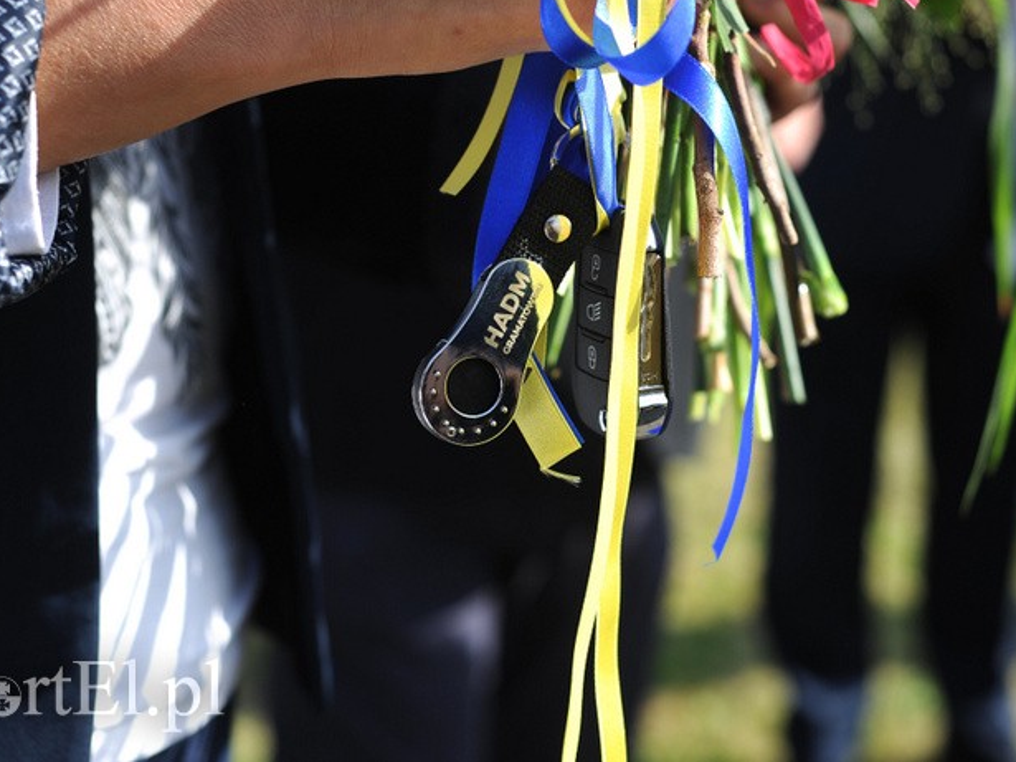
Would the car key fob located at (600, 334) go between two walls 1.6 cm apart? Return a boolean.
false
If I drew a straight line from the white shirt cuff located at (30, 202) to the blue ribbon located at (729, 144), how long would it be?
The white shirt cuff located at (30, 202) and the blue ribbon located at (729, 144) sit about 24.5 cm from each other.
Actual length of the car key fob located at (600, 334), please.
Physically, the car key fob located at (600, 334) is about 7.9 cm in length.
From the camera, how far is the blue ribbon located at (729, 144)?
Relative to the camera, the blue ribbon located at (729, 144) sits at a depth of 83.4 cm.
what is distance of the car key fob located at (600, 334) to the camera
The distance from the camera to the car key fob located at (600, 334) is 83.8 cm.
